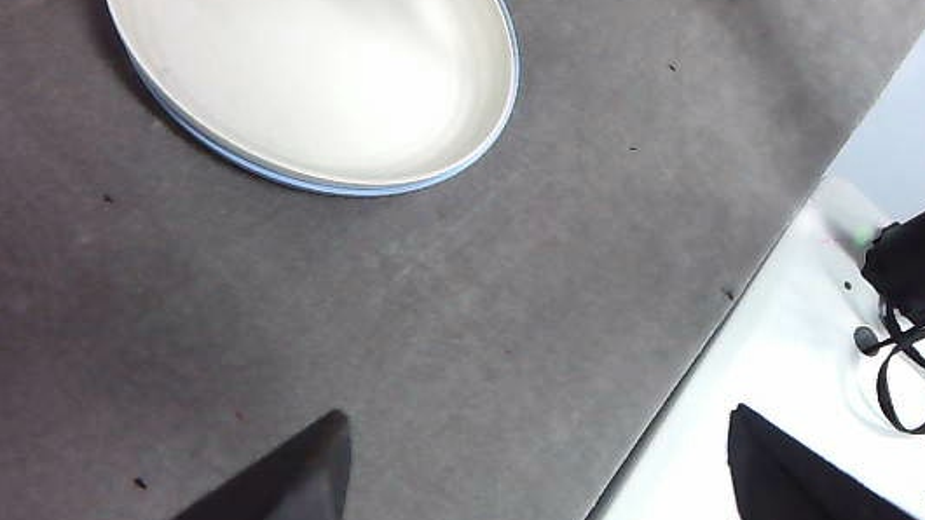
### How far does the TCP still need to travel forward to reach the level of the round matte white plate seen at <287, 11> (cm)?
32.7

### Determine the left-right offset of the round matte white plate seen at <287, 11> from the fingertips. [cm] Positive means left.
13.5

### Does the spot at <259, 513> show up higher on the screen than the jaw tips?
no

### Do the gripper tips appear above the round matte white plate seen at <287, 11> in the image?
no

